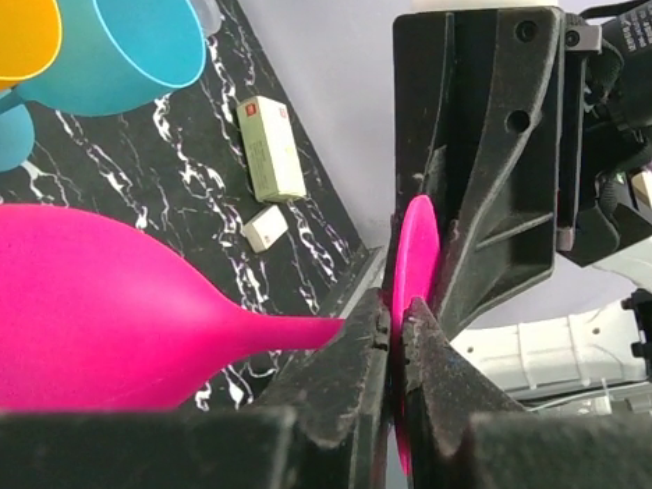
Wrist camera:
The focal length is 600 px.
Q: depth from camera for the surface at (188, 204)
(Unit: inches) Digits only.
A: 23.0
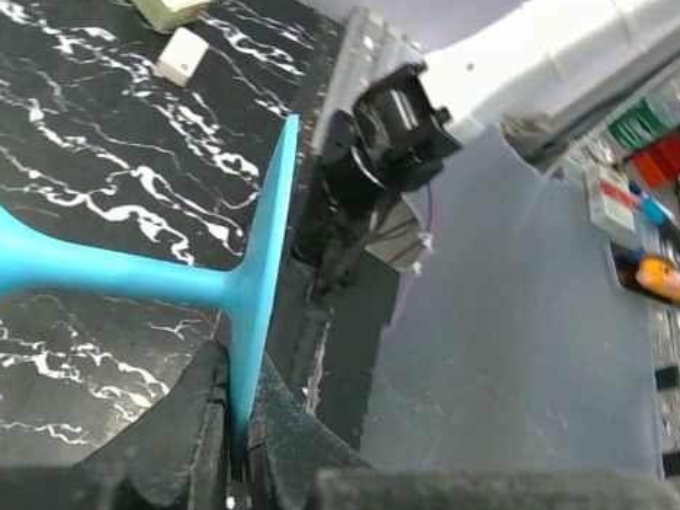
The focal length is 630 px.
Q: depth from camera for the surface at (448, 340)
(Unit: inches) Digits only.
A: 24.8
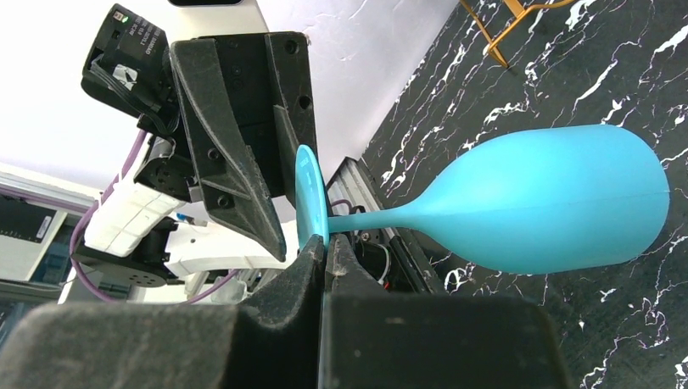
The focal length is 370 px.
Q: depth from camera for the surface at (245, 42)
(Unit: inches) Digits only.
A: 8.1
